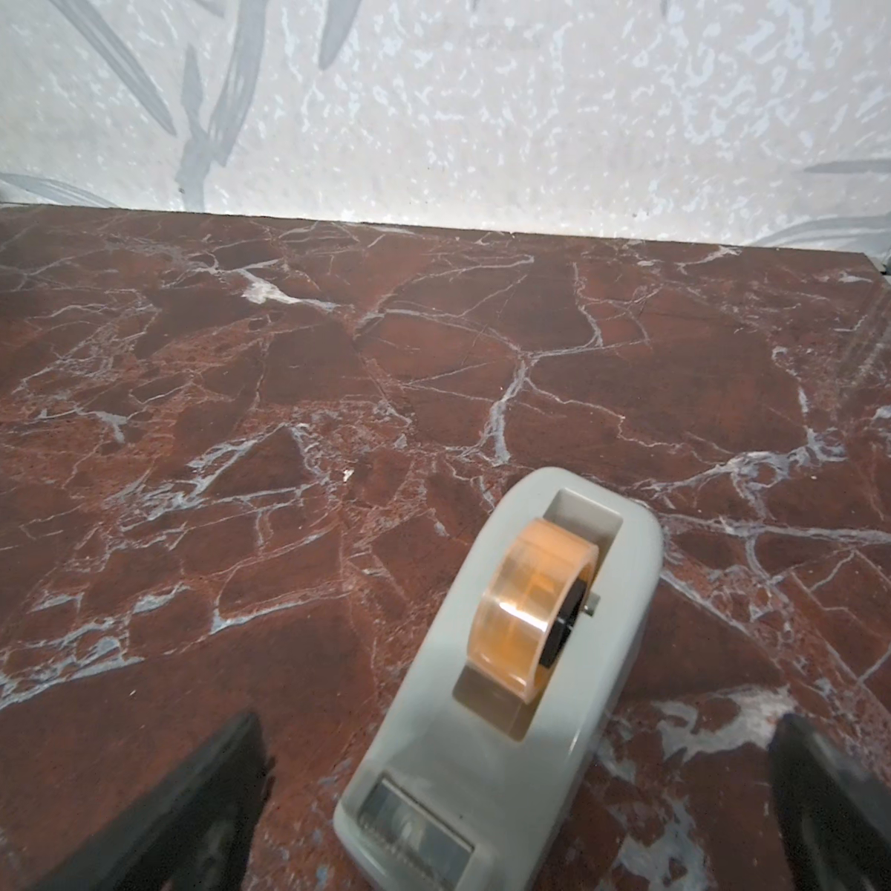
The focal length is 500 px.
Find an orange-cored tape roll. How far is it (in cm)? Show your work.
Position in the image: (551, 558)
Endpoints: (486, 589), (555, 619)
Span in pixels = √((555 - 486)² + (619 - 589)²) = 75 px
Physical span ≈ 2.0 cm
Depth = focal length × physical span / span in pixels = 500 × 2.0 / 75 = 13.3 cm
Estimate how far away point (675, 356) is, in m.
0.298
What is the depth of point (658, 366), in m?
0.292
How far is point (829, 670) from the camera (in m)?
0.181
